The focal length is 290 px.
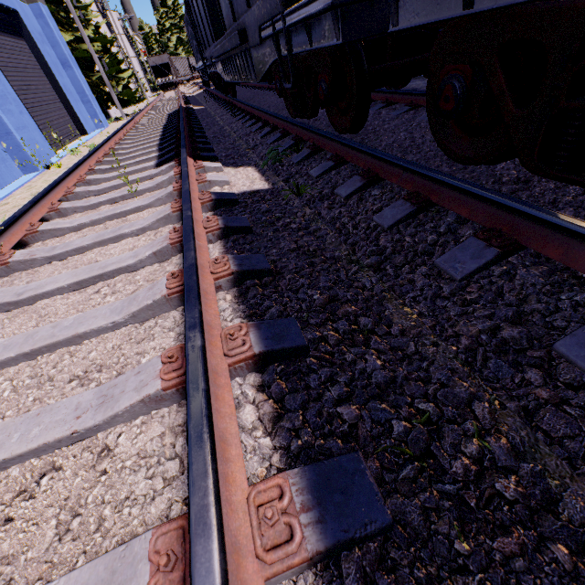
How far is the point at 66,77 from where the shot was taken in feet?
47.2

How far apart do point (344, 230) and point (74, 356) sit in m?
2.15

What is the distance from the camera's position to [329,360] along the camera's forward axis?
1467 mm

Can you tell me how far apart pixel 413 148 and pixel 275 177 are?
1761mm

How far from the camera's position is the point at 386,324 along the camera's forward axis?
165 centimetres

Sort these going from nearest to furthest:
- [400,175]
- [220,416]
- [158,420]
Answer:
[220,416] < [158,420] < [400,175]

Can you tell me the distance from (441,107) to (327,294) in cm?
156

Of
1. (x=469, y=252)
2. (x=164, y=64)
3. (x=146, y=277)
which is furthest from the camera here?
(x=164, y=64)

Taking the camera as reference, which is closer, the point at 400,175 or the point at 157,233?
the point at 400,175

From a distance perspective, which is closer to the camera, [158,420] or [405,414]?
[405,414]

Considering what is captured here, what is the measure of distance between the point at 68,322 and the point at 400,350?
7.01 feet

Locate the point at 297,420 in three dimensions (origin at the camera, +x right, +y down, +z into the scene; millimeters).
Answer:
(21, 525, 1204)

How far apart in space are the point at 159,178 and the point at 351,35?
123 inches

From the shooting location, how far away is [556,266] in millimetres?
1576

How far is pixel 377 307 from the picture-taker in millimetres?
1761

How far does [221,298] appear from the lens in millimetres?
1973

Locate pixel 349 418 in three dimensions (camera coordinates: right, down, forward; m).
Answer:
(0.23, 0.51, 1.20)

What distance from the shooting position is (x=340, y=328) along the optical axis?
5.34 feet

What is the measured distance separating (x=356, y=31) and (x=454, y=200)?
6.15 ft

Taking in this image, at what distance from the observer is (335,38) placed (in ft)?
8.99

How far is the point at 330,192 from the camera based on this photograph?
3119 mm

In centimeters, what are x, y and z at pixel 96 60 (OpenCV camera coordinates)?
(-1109, -1311, 1655)
